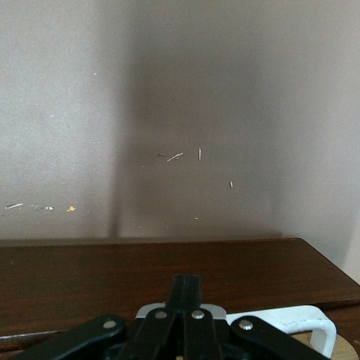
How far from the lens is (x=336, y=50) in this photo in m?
0.274

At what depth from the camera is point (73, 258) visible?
251mm

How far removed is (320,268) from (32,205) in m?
0.269

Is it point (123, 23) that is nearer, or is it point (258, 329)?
point (258, 329)

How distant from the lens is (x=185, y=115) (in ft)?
0.866

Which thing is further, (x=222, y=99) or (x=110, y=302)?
(x=222, y=99)

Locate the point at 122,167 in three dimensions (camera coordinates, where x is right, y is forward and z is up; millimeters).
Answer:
(-51, 266, 12)

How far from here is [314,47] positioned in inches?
10.59

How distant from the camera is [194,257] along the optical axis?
268 millimetres

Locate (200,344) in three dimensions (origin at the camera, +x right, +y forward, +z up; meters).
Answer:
(0.007, 0.091, -0.053)

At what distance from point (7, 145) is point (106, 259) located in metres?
0.122

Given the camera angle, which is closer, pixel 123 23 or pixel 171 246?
pixel 123 23

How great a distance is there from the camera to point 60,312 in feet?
0.623

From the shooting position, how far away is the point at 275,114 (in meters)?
0.281

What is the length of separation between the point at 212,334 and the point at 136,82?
0.206m

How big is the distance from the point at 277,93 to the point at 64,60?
0.189 metres

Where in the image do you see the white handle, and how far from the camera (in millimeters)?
(304, 318), 152 millimeters

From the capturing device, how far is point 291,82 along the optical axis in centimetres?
27.4
